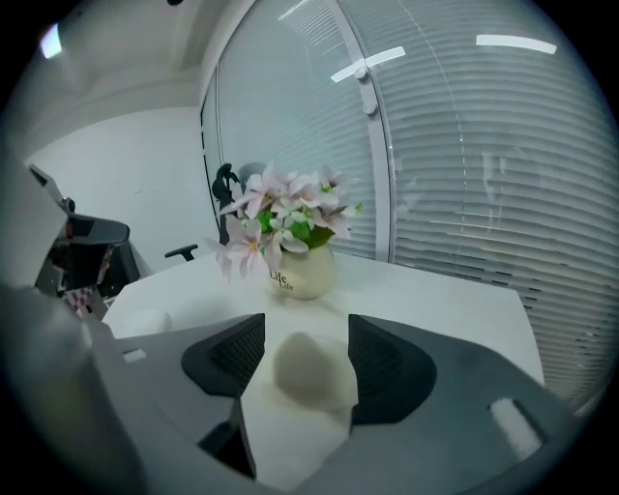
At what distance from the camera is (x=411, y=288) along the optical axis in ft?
0.638

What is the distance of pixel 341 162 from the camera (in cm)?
35.9

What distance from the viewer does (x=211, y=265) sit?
0.400 m

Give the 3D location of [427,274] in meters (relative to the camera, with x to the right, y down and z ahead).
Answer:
(0.209, 0.052, 0.216)

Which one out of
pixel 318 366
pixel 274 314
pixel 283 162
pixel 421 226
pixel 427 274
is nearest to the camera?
pixel 318 366

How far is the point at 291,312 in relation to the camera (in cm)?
19.4

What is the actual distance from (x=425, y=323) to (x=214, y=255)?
604 mm

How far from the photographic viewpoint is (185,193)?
4.769ft

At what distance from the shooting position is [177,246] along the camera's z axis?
1486 millimetres

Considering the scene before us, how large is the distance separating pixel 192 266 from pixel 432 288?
0.623 meters

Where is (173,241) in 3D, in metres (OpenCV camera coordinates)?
(-1.702, -0.047, 1.445)

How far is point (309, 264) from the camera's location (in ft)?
0.661

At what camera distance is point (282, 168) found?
0.529 meters

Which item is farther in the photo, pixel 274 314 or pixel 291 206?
pixel 274 314

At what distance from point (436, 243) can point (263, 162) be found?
0.707 m

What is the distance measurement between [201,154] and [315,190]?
2.240 metres

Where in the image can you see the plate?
[143, 322]

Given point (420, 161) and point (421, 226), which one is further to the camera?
point (421, 226)
